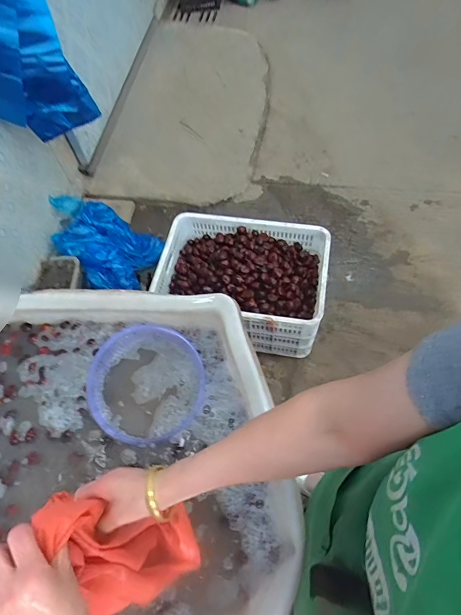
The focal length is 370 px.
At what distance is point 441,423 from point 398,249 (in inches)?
67.47

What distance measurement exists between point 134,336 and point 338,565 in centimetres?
72.7

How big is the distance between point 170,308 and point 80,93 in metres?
0.933

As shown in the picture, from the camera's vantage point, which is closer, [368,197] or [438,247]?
[438,247]

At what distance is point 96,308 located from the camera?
1008 mm

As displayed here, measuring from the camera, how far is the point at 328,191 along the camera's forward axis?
198.9cm

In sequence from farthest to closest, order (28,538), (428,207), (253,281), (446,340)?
1. (428,207)
2. (253,281)
3. (28,538)
4. (446,340)

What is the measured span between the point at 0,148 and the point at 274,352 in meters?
1.339

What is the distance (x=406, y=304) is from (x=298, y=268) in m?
0.585

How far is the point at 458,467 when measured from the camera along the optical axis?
0.230 m

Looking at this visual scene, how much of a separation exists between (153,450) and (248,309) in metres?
0.621

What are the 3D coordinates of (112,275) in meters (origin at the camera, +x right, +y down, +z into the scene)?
(-0.554, -0.149, 1.752)

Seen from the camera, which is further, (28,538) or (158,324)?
(158,324)

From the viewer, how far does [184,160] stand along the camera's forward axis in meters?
2.152

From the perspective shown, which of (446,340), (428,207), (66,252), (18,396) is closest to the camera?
(446,340)

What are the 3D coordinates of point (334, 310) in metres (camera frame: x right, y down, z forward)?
(0.467, 0.013, 1.669)

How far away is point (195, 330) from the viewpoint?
103.4cm

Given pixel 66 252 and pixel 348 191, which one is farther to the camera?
pixel 348 191

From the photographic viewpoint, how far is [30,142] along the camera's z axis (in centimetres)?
155.3

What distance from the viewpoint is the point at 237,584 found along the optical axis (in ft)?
2.471

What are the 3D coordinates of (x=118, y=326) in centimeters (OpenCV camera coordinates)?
(-31.8, 5.3, 106.3)

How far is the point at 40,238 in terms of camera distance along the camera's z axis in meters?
1.757

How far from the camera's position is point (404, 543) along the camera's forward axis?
256 mm
